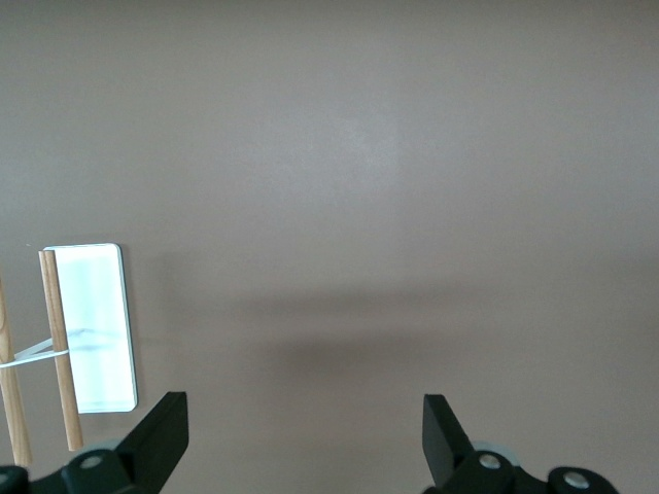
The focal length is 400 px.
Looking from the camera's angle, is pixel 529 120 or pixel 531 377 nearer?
pixel 529 120

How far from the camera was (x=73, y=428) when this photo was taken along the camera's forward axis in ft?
1.550

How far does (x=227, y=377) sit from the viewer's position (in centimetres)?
56.9

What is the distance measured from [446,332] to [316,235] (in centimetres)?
22.4

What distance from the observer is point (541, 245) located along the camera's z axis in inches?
20.94

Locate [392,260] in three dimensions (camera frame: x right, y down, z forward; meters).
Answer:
(0.081, 0.013, 0.541)

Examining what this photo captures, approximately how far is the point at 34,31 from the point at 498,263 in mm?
689

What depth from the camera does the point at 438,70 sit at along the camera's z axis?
510 millimetres

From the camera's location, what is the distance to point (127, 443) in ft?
0.378

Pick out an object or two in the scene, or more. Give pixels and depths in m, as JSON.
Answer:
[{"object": "rack", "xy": [63, 360], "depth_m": 0.456}]

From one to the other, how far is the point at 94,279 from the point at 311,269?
0.304 metres

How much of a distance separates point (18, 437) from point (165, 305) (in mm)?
212

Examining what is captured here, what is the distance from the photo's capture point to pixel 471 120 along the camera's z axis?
0.516 meters

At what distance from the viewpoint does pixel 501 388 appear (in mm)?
557

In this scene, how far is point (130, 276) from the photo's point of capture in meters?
0.557

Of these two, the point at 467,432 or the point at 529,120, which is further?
the point at 467,432

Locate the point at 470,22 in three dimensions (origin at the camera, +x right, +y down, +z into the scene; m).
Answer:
(0.174, -0.291, 0.502)
